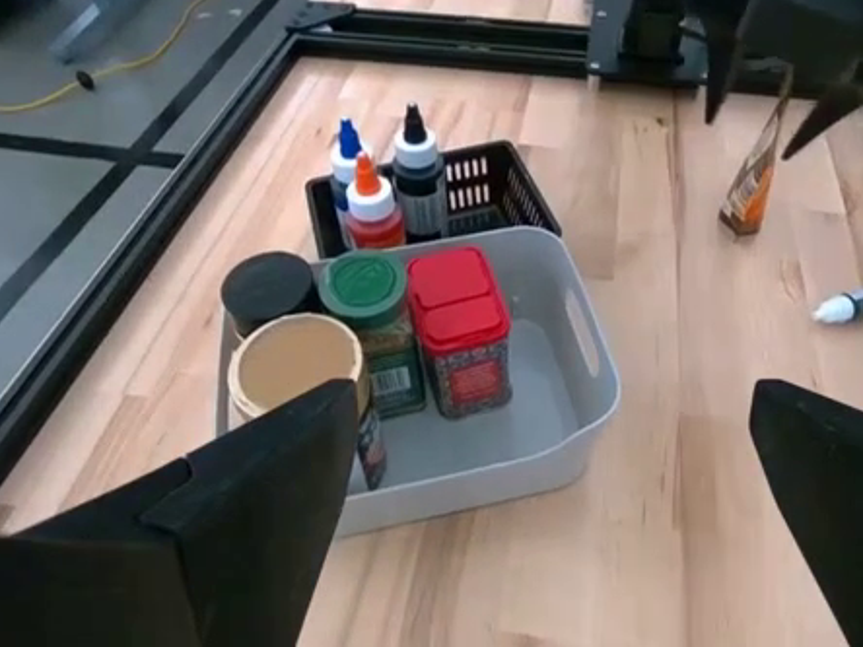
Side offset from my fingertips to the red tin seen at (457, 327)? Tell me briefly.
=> Just about 1.3 inches to the left.
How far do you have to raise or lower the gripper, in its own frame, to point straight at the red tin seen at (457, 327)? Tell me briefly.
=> Go 2.7 inches down.
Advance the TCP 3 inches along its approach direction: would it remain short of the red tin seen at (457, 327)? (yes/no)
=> yes
